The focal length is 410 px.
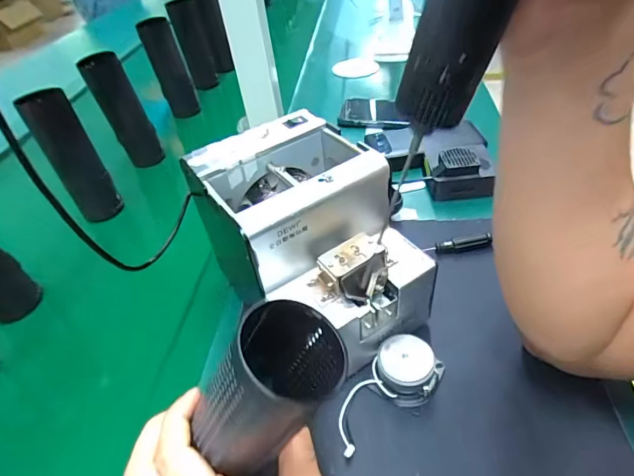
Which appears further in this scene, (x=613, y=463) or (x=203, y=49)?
(x=203, y=49)

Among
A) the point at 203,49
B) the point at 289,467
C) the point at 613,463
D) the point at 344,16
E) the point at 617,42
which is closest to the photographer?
the point at 617,42

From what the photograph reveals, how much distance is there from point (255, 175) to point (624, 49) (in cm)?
25.3

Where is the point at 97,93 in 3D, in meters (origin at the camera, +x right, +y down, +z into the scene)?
(-0.321, -0.212, 0.595)

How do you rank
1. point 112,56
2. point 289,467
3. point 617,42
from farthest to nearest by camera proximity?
point 112,56 → point 289,467 → point 617,42

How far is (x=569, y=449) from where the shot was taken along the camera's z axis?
29.6cm

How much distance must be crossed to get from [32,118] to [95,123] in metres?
0.362

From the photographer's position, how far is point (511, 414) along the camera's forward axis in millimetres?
314

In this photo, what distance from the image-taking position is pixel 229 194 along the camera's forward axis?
34.1cm

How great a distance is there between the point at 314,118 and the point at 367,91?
509mm

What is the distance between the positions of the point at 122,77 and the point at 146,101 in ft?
1.327

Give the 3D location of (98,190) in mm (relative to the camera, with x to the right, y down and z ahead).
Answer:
(-299, -65, 557)

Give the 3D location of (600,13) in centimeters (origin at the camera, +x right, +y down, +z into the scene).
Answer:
(11.4, -9.0, 16.3)

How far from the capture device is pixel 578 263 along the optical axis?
23.4 centimetres

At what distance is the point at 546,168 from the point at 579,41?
2.68 inches

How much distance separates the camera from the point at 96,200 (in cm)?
55.8

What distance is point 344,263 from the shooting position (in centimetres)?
29.3

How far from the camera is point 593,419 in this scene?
11.88 inches

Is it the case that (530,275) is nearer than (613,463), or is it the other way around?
(530,275)

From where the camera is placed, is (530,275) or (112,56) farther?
(112,56)

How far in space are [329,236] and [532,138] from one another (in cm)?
15.6

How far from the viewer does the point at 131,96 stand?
616 mm

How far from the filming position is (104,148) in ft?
2.732
